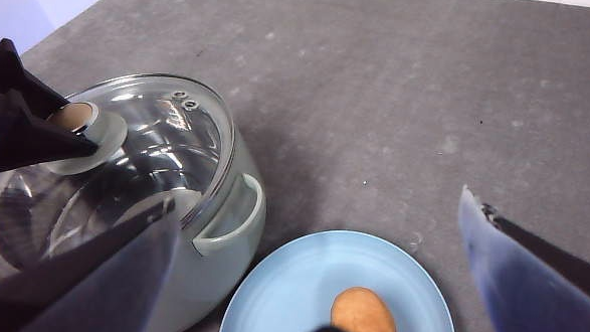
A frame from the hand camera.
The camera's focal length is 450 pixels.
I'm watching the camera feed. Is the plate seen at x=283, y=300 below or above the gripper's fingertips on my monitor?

The plate seen at x=283, y=300 appears below the gripper's fingertips in the picture.

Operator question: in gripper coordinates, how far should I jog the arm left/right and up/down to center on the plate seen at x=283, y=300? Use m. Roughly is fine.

Go 0.03 m to the left and 0.24 m down.

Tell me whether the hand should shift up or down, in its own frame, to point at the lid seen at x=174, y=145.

For pointing at the lid seen at x=174, y=145, the required vertical shift in gripper coordinates is down.

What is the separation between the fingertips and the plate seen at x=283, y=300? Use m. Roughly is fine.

0.33 m away.

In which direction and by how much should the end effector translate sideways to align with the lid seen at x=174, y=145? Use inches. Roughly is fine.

It's 6 in to the left.

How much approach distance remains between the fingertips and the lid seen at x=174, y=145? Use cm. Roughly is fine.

Approximately 33 cm.

